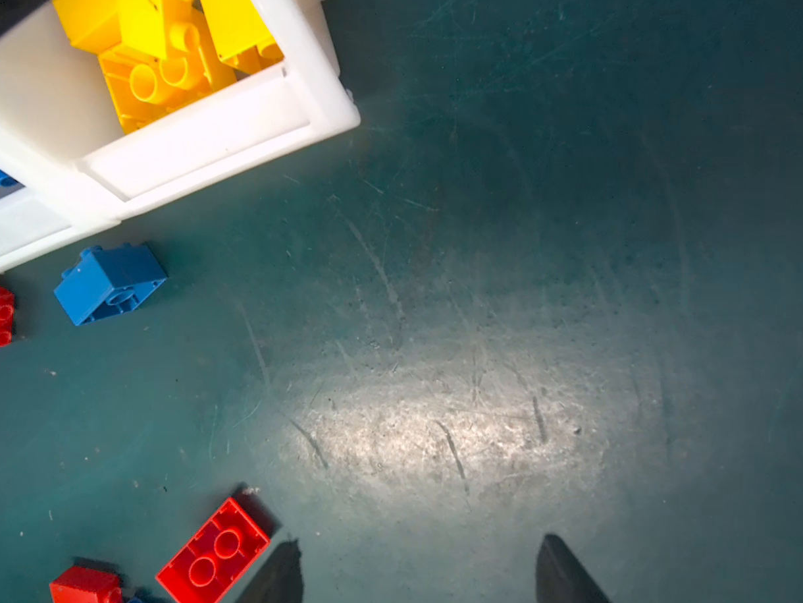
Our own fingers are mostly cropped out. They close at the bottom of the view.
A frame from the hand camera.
### Along the direction of approach, how far does the blue plastic brick at (114, 279) lie ahead of the tips? I need it in centimetres. Just the number.
12.8

### What is the separation between the fingertips and the red lego at (211, 562)? I need it in centimetres. Just the number.
18.2

### Would the gripper still be short of the yellow lego at (246, 46) after advancing 7cm in the direction it points?
yes

### In this picture, the blue plastic brick at (114, 279) is left of the gripper or right?
left

### how much left or right till im lined up with the yellow lego at (246, 46)
I need it in centimetres. Just the number. Count left as positive.
+5.6

